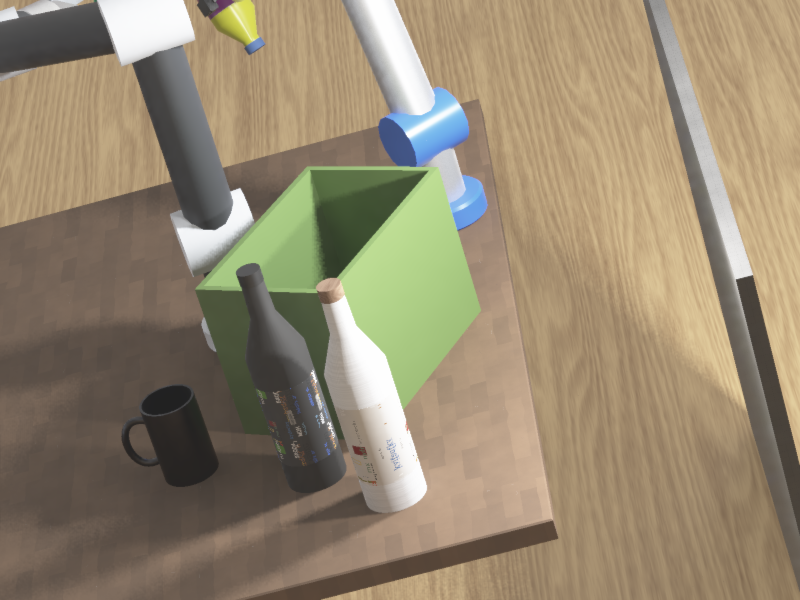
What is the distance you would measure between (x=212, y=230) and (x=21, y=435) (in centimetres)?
37.7

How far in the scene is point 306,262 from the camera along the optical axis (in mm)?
4053

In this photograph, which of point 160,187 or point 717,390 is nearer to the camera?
point 160,187

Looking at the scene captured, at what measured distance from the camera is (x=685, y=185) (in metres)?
5.691

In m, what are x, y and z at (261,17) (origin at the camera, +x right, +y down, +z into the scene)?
(-0.309, -0.630, 6.892)

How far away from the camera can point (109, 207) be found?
4.636m

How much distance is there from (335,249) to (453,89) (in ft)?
7.324

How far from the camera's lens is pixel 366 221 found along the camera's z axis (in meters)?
4.060

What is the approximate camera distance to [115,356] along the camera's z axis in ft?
13.873

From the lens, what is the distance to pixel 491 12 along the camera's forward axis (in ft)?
21.596

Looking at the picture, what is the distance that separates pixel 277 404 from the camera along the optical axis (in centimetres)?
373.1

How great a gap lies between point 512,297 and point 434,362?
172 millimetres

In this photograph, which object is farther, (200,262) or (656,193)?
(656,193)

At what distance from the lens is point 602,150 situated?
589.9 cm

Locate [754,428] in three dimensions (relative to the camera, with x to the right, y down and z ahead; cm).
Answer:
(53.8, 19.5, 468.7)

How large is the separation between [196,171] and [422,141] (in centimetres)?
35.9
